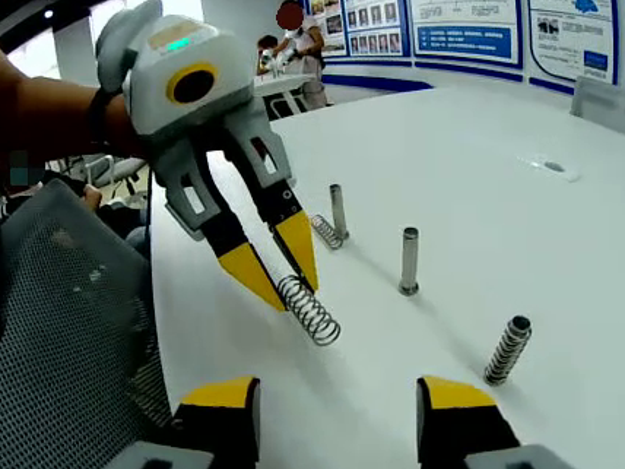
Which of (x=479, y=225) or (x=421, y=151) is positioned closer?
(x=479, y=225)

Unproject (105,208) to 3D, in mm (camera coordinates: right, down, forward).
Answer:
(-755, -94, 937)

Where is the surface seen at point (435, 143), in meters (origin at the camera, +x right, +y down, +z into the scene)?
(0.226, -0.169, 0.521)

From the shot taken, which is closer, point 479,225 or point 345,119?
point 479,225

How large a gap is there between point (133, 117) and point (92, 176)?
8.279ft

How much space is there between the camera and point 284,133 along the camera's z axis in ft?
2.33

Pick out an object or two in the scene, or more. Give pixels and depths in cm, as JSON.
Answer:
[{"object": "sprung pin", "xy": [508, 348], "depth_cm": 13.8}]

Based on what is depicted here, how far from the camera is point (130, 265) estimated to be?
0.32 m

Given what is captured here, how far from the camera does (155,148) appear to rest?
0.560 feet

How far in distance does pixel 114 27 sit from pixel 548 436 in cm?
34.2

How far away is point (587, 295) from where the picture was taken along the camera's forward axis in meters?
0.19

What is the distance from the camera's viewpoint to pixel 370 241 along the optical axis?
0.31 metres

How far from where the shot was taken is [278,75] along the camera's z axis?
2.56 m

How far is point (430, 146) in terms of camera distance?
510mm

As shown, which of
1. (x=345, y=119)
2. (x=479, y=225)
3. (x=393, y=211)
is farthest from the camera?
(x=345, y=119)

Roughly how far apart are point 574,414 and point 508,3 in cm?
248.1

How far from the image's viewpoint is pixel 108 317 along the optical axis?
242mm

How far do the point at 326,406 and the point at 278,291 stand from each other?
0.265 feet
